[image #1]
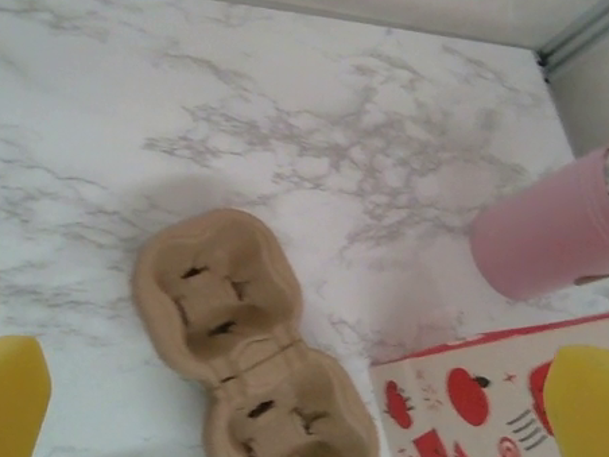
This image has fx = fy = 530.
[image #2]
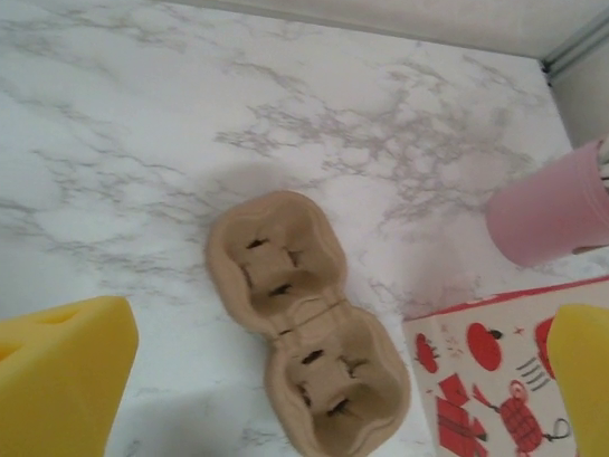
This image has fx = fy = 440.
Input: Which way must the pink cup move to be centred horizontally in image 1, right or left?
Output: left
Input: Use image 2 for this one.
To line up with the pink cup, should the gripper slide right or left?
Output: right
